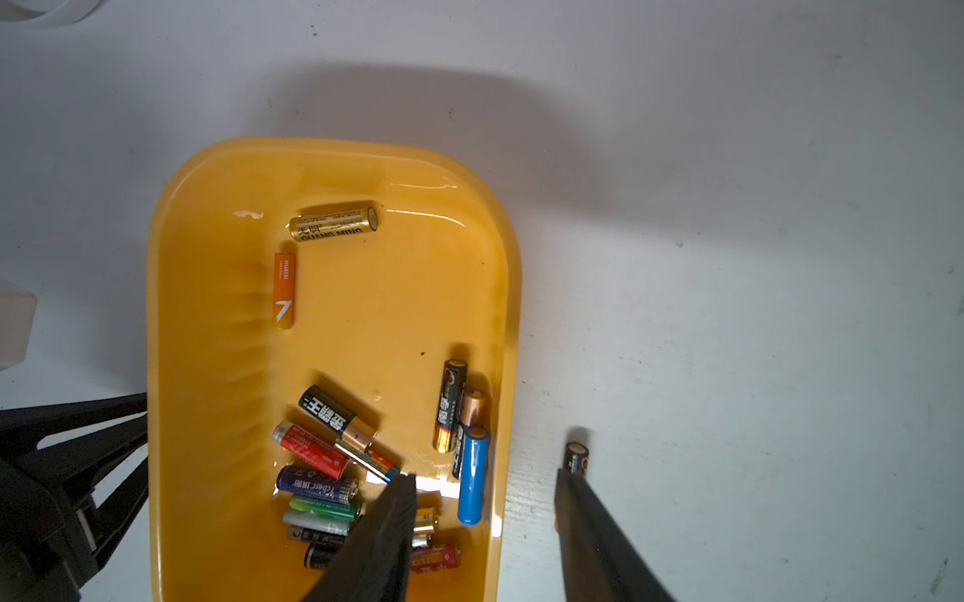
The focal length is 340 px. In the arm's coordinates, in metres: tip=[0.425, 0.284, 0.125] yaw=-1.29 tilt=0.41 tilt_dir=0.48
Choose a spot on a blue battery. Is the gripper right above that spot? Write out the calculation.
Blue battery: pixel (477, 435)
Where the gripper would land: (497, 380)
Error right in the picture ≈ -0.010 m
Error up in the picture ≈ -0.024 m
Picture right, in the arm's axes = (cos(yaw), sin(yaw)) = (cos(-1.29), sin(-1.29)) = (0.277, -0.961)
Picture up, in the arm's axes = (-sin(yaw), cos(yaw)) = (0.961, 0.277)
Move = error right × picture right + error up × picture up = -0.010 × (0.277, -0.961) + (-0.024) × (0.961, 0.277) = (-0.026, 0.003) m
Target = tip + move = (0.425, 0.284) + (-0.026, 0.003) = (0.399, 0.287) m
Distance to move = √((-0.026)² + 0.003²) = 0.026 m
Lined up (within 0.02 m)? 0.026 ≥ 0.02, so no
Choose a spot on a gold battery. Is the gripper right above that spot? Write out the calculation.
Gold battery: pixel (353, 220)
Where the gripper would land: (497, 380)
Error right in the picture ≈ -0.080 m
Error up in the picture ≈ 0.086 m
Picture right, in the arm's axes = (cos(yaw), sin(yaw)) = (cos(-1.29), sin(-1.29)) = (0.277, -0.961)
Picture up, in the arm's axes = (-sin(yaw), cos(yaw)) = (0.961, 0.277)
Move = error right × picture right + error up × picture up = -0.080 × (0.277, -0.961) + 0.086 × (0.961, 0.277) = (0.060, 0.101) m
Target = tip + move = (0.425, 0.284) + (0.060, 0.101) = (0.485, 0.385) m
Distance to move = √(0.060² + 0.101²) = 0.117 m
Lined up (within 0.02 m)? 0.117 ≥ 0.02, so no
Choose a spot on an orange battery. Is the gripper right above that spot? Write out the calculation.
Orange battery: pixel (282, 306)
Where the gripper would land: (497, 380)
Error right in the picture ≈ -0.127 m
Error up in the picture ≈ 0.040 m
Picture right, in the arm's axes = (cos(yaw), sin(yaw)) = (cos(-1.29), sin(-1.29)) = (0.277, -0.961)
Picture up, in the arm's axes = (-sin(yaw), cos(yaw)) = (0.961, 0.277)
Move = error right × picture right + error up × picture up = -0.127 × (0.277, -0.961) + 0.040 × (0.961, 0.277) = (0.003, 0.133) m
Target = tip + move = (0.425, 0.284) + (0.003, 0.133) = (0.428, 0.417) m
Distance to move = √(0.003² + 0.133²) = 0.133 m
Lined up (within 0.02 m)? 0.133 ≥ 0.02, so no
